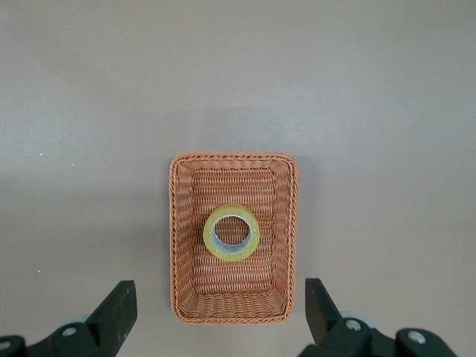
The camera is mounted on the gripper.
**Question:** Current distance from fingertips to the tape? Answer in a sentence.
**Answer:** The gap is 42.5 cm.

